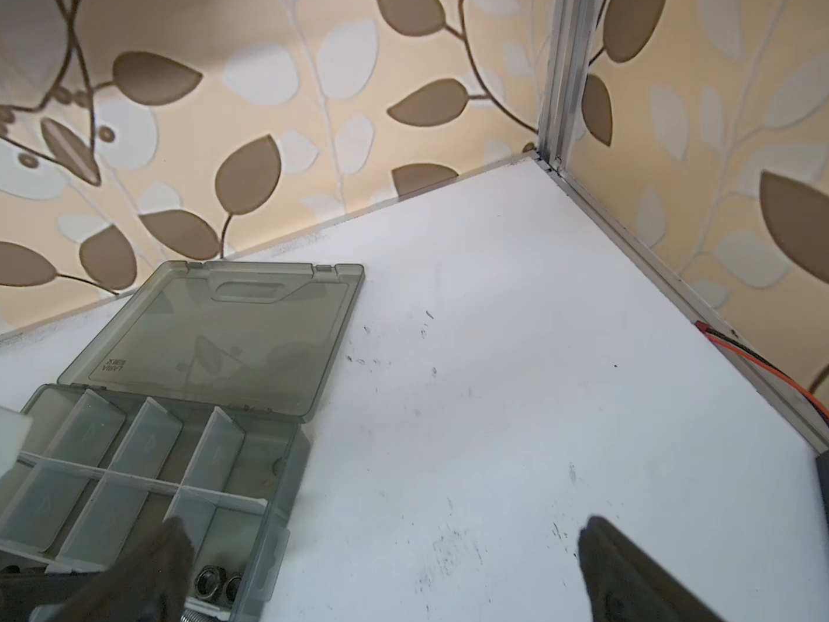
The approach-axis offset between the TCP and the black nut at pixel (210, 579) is 13.0 cm.
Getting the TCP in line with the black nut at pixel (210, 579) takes 13.8 cm left and 22.9 cm down.
